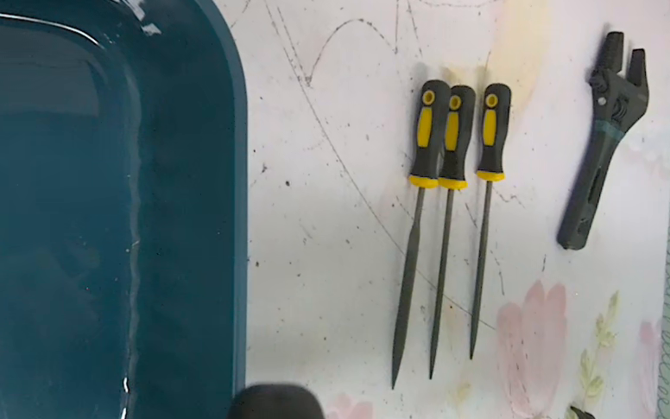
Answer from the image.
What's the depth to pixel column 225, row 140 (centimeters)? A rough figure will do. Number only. 21
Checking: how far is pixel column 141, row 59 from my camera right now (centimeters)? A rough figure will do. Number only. 23
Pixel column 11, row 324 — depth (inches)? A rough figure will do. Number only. 8
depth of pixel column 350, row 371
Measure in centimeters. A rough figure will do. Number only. 35
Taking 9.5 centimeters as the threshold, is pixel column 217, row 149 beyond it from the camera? yes
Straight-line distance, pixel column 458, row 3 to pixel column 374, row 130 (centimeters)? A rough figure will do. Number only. 11
